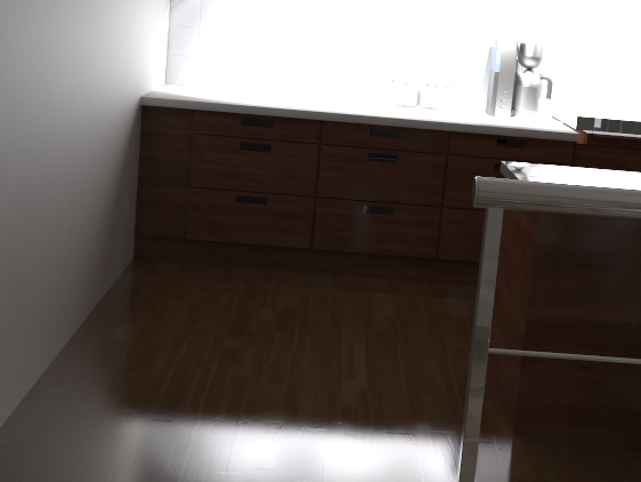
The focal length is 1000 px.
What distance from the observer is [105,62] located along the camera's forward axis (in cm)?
394

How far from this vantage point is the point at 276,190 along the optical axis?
485 cm

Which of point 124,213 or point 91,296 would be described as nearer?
point 91,296

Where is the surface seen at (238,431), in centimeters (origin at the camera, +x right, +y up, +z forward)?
(-25, -58, 320)

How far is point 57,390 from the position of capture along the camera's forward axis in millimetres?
3409

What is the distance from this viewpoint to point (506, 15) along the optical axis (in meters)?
5.23

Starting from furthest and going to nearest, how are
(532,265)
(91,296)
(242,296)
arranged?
1. (242,296)
2. (91,296)
3. (532,265)

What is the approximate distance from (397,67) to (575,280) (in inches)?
95.1

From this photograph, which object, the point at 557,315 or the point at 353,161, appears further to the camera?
the point at 353,161

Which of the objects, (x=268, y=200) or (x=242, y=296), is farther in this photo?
(x=268, y=200)

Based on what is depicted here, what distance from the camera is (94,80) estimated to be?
3784 mm

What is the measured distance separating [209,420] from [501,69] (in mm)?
2660

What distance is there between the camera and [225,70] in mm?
5339

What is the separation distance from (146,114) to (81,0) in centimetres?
134

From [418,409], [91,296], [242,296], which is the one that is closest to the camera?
[418,409]

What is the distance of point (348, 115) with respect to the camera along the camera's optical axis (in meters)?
4.73

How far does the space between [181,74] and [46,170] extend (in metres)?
2.17

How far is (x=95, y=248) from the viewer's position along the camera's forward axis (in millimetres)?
4121

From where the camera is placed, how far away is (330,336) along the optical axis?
410 centimetres

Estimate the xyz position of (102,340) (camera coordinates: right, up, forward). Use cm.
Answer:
(-81, -36, 387)

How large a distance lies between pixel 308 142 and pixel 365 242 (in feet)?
1.86

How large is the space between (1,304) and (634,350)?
77.0 inches

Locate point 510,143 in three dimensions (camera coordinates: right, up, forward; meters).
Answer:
(0.92, 0.47, 4.79)
